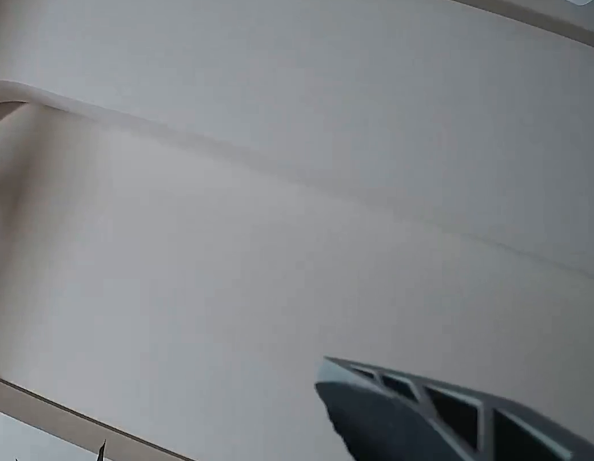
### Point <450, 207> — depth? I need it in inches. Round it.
54 in.

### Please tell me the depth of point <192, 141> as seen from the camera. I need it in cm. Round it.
140 cm.

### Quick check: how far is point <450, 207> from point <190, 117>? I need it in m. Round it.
0.64 m.

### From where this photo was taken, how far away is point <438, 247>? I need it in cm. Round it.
153 cm.

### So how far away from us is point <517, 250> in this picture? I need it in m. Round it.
1.54 m.

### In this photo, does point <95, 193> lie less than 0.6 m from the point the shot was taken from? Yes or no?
No.

